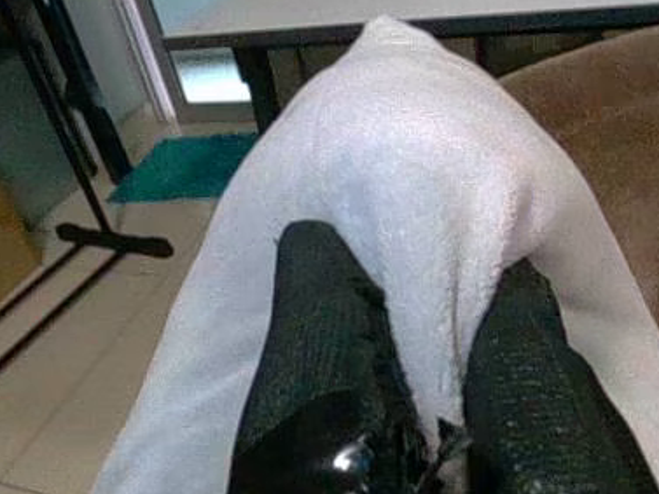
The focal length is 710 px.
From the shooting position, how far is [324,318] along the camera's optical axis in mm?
66

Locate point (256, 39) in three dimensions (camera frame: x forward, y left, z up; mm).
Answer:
(703, 73, 208)

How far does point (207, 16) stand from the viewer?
0.763 m

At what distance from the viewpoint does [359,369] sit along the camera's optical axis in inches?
2.43

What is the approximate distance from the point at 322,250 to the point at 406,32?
2.72 inches

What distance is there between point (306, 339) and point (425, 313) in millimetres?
11

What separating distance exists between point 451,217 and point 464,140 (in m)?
0.012

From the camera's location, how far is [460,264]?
70 millimetres

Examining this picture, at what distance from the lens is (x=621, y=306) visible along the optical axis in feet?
0.379

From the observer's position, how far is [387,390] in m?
0.061

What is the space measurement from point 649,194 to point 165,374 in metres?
0.382

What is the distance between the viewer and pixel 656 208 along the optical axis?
1.394 feet

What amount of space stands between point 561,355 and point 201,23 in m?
0.744

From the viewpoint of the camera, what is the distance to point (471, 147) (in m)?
0.078

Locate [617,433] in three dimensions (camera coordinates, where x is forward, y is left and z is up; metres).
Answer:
(0.062, -0.025, -0.016)

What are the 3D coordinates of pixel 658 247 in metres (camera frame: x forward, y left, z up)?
(0.424, -0.198, 0.000)

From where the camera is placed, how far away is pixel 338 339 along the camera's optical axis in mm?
64
